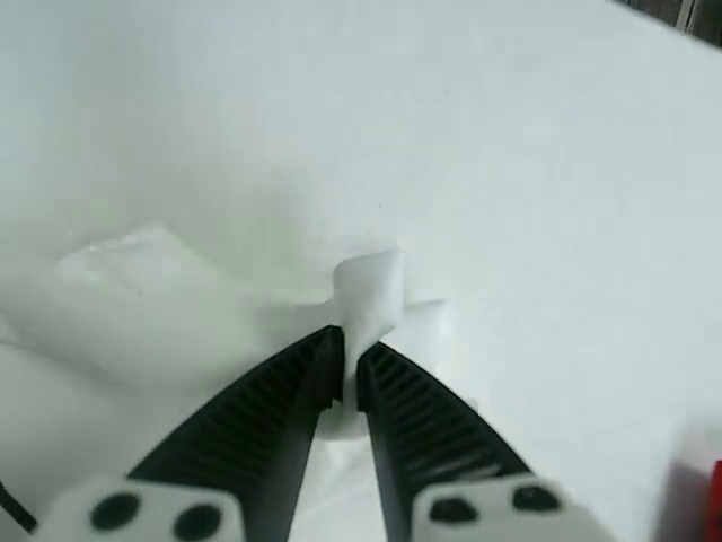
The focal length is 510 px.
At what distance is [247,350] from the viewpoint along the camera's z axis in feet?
0.539

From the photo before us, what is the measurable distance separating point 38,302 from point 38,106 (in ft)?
0.223

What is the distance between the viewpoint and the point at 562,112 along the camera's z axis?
19.8 cm

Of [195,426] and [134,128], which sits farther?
[134,128]

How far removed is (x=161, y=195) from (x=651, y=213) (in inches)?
6.99

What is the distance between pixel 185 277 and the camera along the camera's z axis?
0.167 meters

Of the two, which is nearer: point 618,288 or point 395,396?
point 395,396

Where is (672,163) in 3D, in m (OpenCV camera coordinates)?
(0.117, -0.042, 0.199)

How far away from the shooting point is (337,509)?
0.516ft

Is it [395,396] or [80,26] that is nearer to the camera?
[395,396]

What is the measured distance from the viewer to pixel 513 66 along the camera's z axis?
0.200 meters

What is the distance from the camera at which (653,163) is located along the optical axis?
198 mm

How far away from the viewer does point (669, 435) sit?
0.175 m

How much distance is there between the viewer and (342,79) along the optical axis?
0.190 meters

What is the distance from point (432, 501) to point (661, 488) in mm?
135

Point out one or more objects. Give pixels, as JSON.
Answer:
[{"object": "white fabric", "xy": [370, 282]}]

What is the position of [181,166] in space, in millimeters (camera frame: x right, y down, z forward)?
(-66, -36, 175)

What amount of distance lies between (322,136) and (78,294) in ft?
0.316
